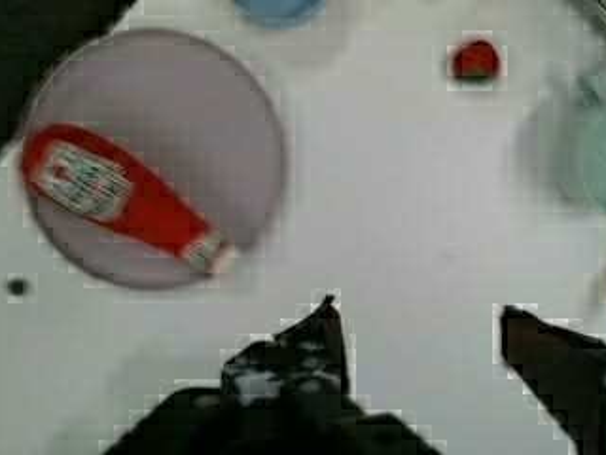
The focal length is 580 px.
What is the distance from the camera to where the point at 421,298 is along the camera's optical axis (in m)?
0.567

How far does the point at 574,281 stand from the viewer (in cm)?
57.2

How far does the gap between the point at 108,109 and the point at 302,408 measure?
0.508 metres

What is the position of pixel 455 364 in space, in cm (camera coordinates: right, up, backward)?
(14.8, -13.3, -56.8)

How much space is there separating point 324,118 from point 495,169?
0.174 meters

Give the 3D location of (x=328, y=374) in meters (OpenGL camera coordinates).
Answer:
(0.005, -0.029, -0.118)

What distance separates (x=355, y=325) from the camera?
1.852 ft

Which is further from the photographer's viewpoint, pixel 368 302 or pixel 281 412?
pixel 368 302

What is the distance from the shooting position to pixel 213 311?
1.847 feet

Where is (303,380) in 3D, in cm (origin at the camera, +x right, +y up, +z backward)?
(0.0, -2.9, -11.2)

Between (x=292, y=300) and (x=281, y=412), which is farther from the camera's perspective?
(x=292, y=300)

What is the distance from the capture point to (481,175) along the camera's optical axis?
570 mm

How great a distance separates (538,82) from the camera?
0.571 metres

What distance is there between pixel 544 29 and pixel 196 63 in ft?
1.122

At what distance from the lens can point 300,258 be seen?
1.850 ft

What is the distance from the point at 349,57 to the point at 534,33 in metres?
0.185

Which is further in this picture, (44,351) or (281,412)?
(44,351)

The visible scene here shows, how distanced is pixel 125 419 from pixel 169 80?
1.063ft

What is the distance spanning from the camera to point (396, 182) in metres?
0.567

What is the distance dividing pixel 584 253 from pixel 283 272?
296 millimetres

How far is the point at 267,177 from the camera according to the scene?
557 mm
